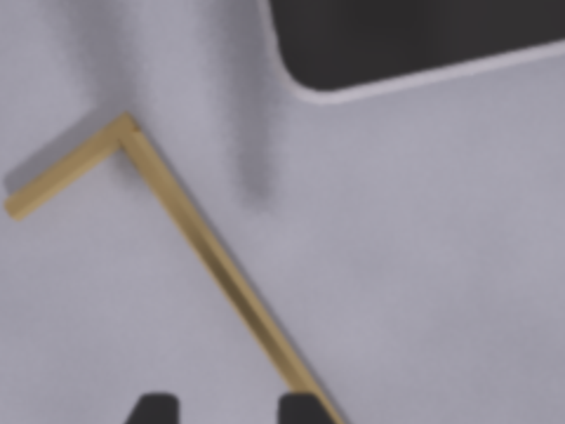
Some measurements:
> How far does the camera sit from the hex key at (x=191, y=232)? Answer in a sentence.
The estimated depth of the hex key at (x=191, y=232) from the camera is 15.4cm.
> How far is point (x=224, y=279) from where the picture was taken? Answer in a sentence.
Seen from the camera, point (x=224, y=279) lies at a depth of 15.5cm.
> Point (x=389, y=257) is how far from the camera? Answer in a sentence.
Point (x=389, y=257) is at a depth of 15.7cm.
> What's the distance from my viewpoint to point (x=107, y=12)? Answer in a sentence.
Relative to the camera, point (x=107, y=12) sits at a depth of 15.4cm.
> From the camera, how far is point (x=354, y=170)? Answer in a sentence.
Point (x=354, y=170) sits 15.5cm from the camera.
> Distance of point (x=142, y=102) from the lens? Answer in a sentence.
The distance between the lens and point (x=142, y=102) is 15.6cm.
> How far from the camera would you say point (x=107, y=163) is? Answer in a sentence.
Relative to the camera, point (x=107, y=163) sits at a depth of 15.8cm.
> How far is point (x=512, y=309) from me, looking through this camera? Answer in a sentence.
The camera depth at point (x=512, y=309) is 15.6cm.
